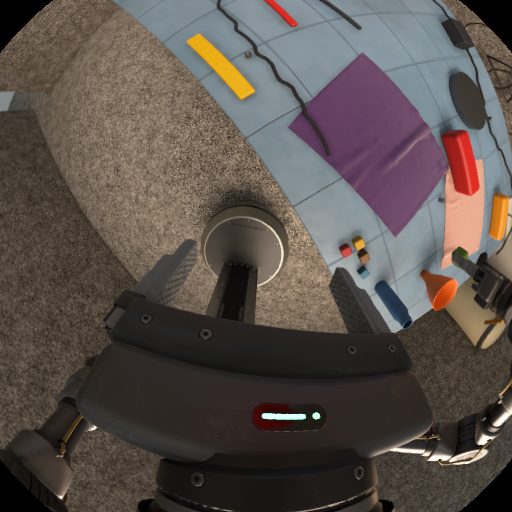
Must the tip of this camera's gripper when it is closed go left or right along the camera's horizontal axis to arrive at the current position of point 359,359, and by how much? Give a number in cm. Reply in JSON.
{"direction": "right", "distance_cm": 2.7}

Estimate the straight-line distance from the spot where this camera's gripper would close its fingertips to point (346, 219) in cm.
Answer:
51.0

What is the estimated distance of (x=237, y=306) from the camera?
84.8 cm

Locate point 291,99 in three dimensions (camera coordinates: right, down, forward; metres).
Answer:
(0.097, -0.429, 0.415)

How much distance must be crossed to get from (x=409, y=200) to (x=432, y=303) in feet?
1.277

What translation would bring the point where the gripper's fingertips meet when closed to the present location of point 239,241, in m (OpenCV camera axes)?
(-0.103, -0.090, 0.966)

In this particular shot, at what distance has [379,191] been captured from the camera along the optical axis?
1.675ft

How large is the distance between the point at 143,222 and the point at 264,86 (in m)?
1.324

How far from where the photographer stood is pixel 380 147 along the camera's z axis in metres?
0.449

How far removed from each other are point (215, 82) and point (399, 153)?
58.6 cm

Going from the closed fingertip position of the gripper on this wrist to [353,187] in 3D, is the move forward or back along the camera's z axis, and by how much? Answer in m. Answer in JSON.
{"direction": "forward", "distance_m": 0.356}

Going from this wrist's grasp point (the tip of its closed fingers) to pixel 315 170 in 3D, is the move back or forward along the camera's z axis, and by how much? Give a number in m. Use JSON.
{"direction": "forward", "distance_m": 0.353}

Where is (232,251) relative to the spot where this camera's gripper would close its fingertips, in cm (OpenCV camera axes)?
(-14.6, -3.3, 99.6)

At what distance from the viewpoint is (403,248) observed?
0.595 metres

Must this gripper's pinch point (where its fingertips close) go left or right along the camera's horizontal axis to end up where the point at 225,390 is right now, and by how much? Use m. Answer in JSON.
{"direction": "left", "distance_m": 0.016}

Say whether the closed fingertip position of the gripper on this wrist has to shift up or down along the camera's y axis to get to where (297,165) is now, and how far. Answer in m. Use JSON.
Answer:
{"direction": "up", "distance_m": 0.260}

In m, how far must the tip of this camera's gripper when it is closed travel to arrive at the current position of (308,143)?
0.466

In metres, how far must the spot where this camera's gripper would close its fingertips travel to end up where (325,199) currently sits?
0.470

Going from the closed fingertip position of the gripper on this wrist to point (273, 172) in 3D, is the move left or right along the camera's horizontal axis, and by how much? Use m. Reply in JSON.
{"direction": "right", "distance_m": 0.040}

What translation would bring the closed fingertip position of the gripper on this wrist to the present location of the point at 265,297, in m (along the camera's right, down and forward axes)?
(0.070, 0.337, 1.457)
